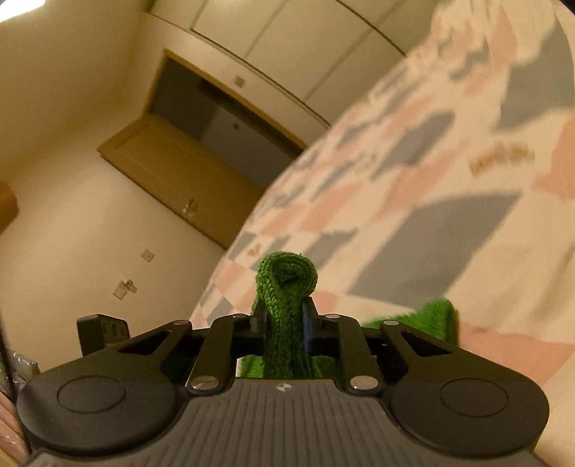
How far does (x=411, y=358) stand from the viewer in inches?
2.52

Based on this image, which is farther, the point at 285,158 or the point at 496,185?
the point at 285,158

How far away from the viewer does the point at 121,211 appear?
1.968 metres

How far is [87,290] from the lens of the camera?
61.54 inches

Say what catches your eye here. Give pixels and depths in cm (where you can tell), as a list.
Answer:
- knit [288,273]
- open door [180,162]: 238.7 cm

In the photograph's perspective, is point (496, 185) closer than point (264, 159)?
Yes

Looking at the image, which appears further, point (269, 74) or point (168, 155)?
point (168, 155)

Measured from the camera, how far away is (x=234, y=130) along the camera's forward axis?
3.514m

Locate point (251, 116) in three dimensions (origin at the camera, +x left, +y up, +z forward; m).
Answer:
(0.485, 1.768, 3.420)

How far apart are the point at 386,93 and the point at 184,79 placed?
2.966 m

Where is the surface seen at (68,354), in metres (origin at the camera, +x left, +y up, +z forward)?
(1.499, -0.762, 1.275)

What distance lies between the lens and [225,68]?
1912mm

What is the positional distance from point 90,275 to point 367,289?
205.6cm

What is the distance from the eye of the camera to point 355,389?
54 millimetres

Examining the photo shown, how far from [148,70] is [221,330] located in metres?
2.966

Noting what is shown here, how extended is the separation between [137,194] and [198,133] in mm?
1954

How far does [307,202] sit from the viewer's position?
2.481 feet

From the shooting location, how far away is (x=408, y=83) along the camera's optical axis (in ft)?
2.007
